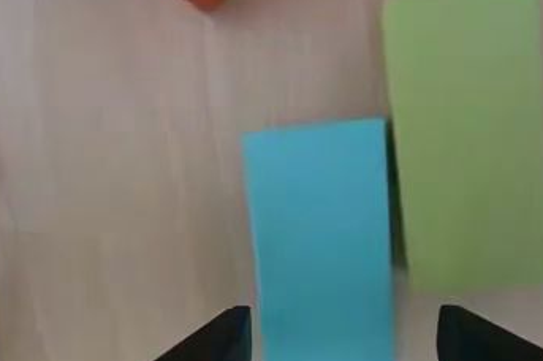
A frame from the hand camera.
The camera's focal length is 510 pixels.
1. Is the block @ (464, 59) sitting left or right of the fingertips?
right
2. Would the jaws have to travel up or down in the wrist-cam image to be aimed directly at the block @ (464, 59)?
up
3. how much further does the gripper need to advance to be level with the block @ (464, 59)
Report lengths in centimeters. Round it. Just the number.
1
